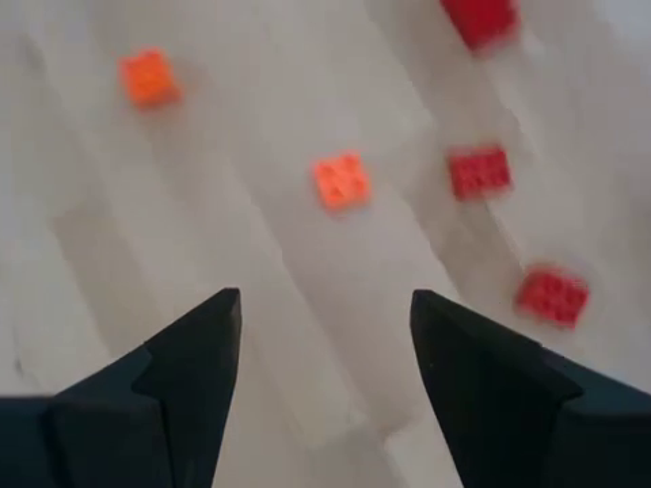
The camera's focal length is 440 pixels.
Question: Which way would a fan aimed from the square red block at (479,168) at the orange block at (341,175) push the air, left or right as seen by the camera?
Answer: Left.

Question: To place a cup beside the orange block at (341,175) on the side away from the square red block at (479,168), should it go right or left of the orange block at (341,175) in the image?
Answer: Left.

